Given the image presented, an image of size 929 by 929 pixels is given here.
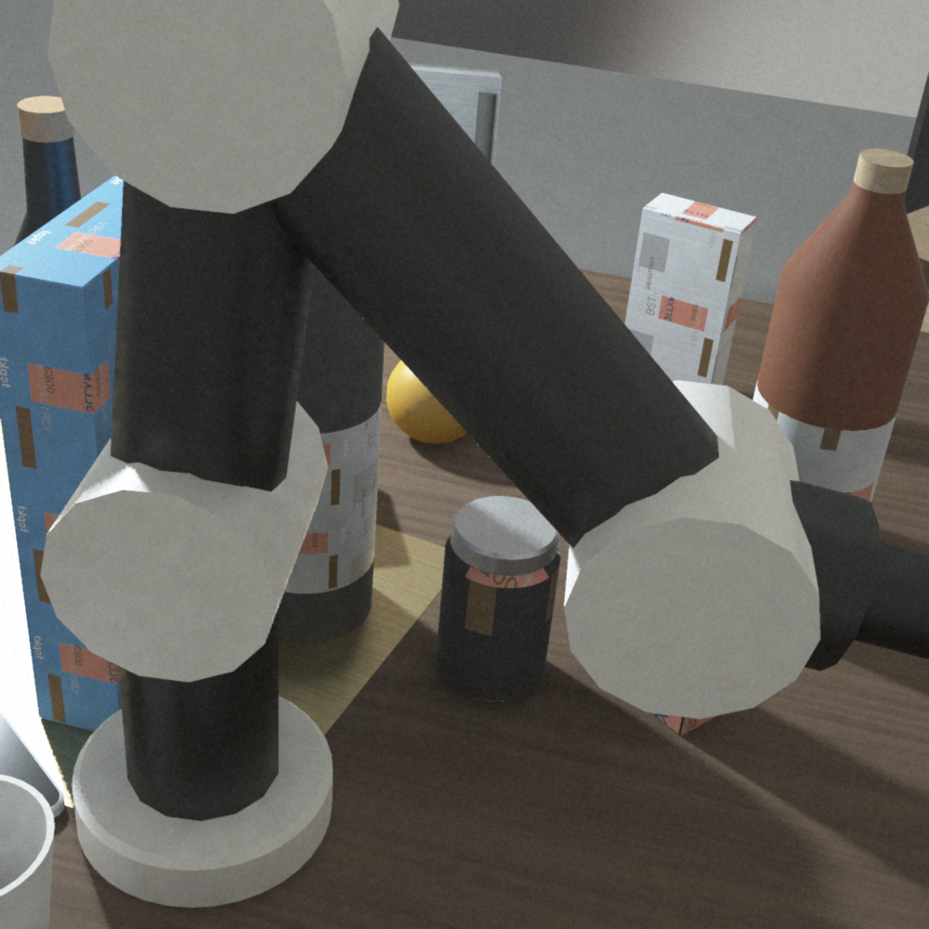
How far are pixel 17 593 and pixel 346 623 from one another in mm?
215

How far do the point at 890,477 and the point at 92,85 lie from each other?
0.782m

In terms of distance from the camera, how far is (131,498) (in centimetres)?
55.1

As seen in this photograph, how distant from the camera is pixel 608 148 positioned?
14.384 feet

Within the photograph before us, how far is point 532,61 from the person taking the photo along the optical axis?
516.5cm

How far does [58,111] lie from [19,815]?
387 mm

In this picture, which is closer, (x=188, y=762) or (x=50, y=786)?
(x=188, y=762)

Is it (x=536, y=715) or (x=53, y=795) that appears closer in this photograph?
(x=53, y=795)

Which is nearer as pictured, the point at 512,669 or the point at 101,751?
the point at 101,751

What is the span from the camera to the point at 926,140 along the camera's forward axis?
12.245 feet

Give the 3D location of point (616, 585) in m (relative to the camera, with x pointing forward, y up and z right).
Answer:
(0.536, -0.048, 0.061)

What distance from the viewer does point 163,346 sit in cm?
53.2

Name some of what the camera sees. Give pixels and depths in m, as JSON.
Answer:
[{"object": "box", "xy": [688, 285], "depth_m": 1.080}]

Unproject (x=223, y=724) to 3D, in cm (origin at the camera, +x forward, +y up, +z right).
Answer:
(64.4, -12.5, -11.6)

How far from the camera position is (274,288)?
0.526 m

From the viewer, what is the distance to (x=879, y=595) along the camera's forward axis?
0.571 metres

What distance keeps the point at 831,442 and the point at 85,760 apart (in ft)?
1.539

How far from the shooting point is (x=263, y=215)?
0.504m
